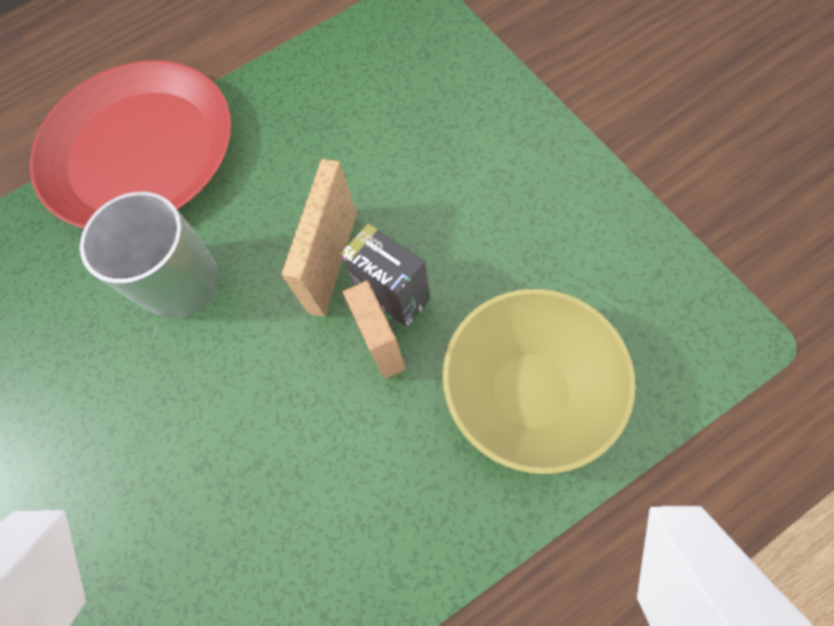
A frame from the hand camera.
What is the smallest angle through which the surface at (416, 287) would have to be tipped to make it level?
90 degrees

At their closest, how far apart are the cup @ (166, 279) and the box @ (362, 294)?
10 cm

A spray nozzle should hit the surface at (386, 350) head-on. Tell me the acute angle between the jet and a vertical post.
89 degrees

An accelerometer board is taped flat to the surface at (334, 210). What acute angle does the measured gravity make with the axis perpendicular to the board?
90 degrees

